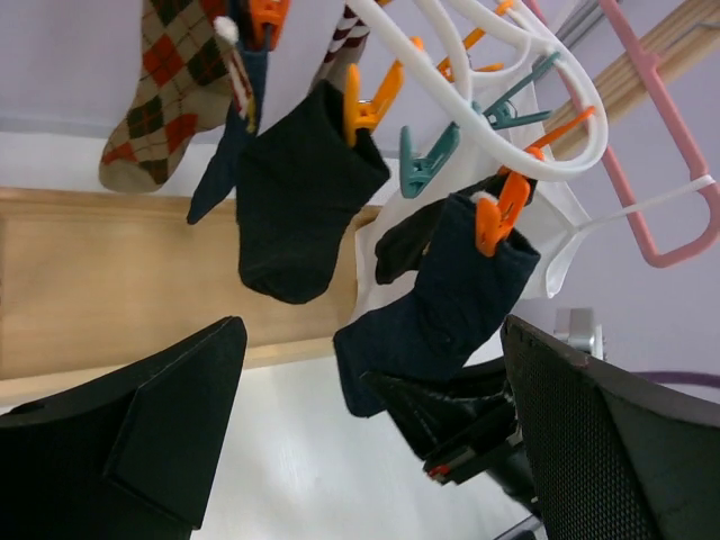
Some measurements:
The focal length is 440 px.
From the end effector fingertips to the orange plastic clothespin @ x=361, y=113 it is 0.153 m.
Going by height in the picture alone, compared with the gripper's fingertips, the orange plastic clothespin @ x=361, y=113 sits higher.
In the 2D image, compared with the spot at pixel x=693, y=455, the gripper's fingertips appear higher.
